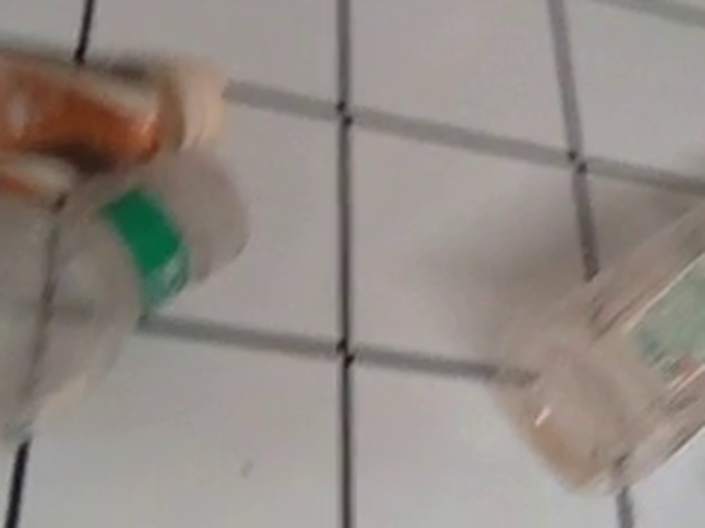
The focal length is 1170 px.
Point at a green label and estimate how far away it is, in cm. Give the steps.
Position in the image: (143, 225)
Endpoints: (128, 193), (172, 296)
Size in pixels = √((172 − 128)² + (296 − 193)²) = 112 px
Actual size ≈ 3.3 cm
Distance from the camera = focal length × actual size ÷ size in pixels = 1170 × 3.3 ÷ 112 = 34.5 cm
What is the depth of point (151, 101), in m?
0.374
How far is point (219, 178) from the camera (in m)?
0.360
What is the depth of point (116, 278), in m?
0.327
